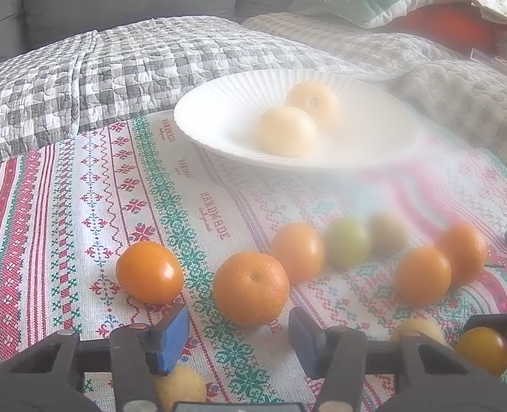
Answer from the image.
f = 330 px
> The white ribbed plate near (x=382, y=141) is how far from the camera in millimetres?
It's roughly 265 mm from the lens.
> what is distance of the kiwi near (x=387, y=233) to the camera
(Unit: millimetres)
Close to 191 mm.
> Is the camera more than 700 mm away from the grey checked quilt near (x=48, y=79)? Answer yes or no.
no
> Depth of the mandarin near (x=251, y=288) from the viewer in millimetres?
Looks like 148 mm.
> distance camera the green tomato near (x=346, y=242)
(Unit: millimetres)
About 184 mm.
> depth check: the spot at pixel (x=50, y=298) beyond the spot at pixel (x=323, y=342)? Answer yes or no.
yes
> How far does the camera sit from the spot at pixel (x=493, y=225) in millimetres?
It's about 217 mm away.
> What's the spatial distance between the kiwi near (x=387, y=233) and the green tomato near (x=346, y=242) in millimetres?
Close to 30 mm.
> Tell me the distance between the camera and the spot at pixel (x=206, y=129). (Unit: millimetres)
Roughly 267 mm from the viewpoint.
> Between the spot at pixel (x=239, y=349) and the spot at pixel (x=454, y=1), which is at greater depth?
The spot at pixel (x=454, y=1), by depth.
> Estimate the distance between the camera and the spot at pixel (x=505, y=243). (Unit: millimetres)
Around 202 mm.
